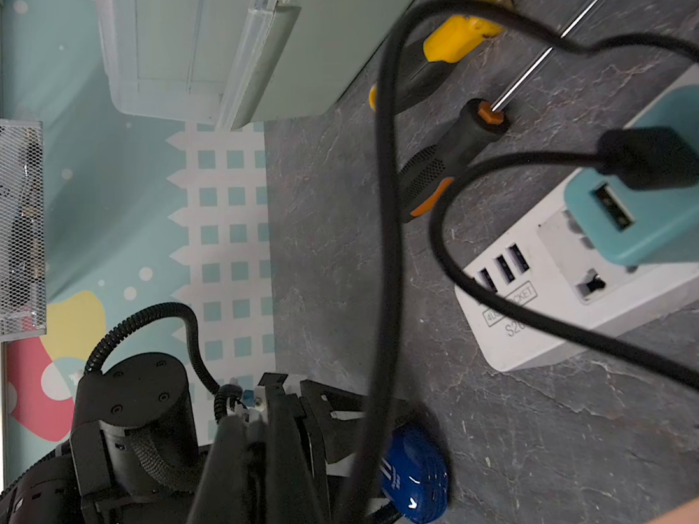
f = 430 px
How far into the scene is the spot at (221, 321), counting from the camera? -> 713 mm from the camera.
How far into the scene is the spot at (200, 48), counting from the camera? -> 294 mm from the camera.
How far into the scene is the spot at (304, 302), counting from the camera? -> 552 mm from the camera.
